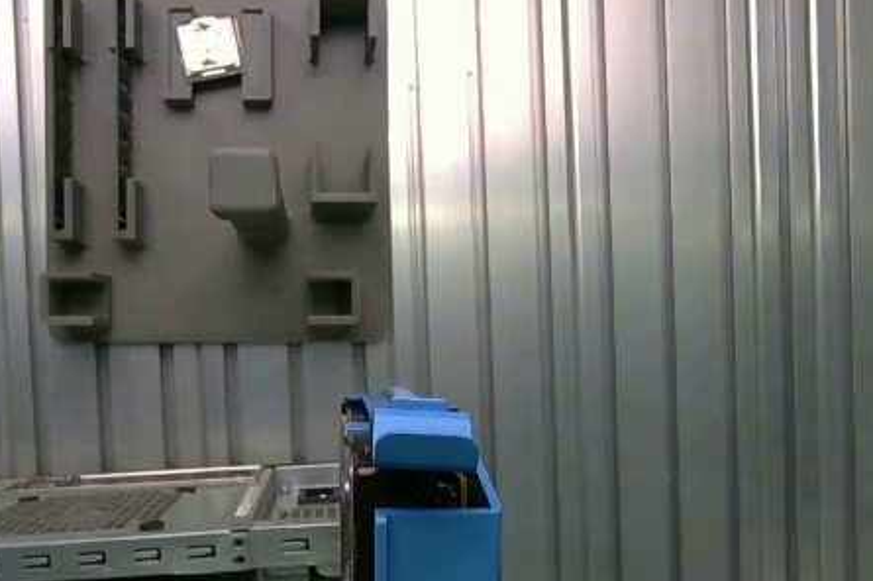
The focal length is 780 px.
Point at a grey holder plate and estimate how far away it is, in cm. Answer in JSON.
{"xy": [216, 205], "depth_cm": 33.6}
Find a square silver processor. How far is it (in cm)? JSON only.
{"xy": [208, 38], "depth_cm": 45.7}
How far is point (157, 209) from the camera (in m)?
0.470
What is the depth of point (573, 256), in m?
0.495
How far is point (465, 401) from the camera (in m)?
0.491
